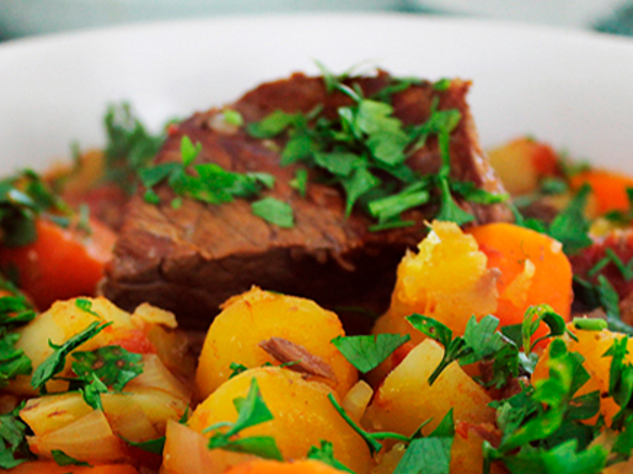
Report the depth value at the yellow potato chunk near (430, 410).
Somewhere near 20 centimeters.

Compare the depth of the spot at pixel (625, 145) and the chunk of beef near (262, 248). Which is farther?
Probably the spot at pixel (625, 145).

